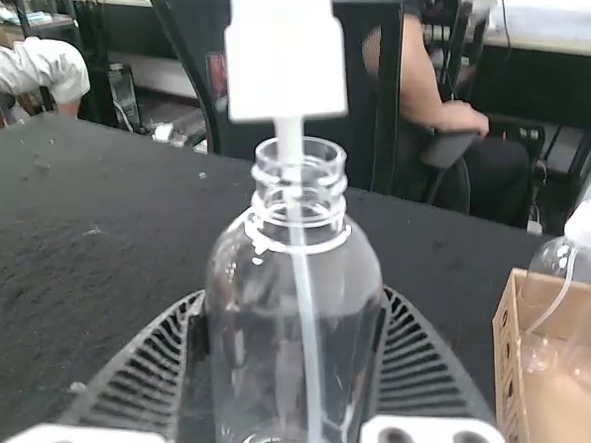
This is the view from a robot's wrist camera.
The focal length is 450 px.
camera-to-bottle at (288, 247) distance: 10.1 centimeters.
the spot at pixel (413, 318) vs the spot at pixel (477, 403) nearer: The spot at pixel (477, 403).
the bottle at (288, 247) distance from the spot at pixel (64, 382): 27.6 centimeters.
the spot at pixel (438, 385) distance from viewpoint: 9.0 centimeters.
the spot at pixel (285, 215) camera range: 9.9 centimeters.
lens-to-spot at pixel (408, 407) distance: 8.7 centimeters.
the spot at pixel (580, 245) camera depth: 26.1 centimeters.
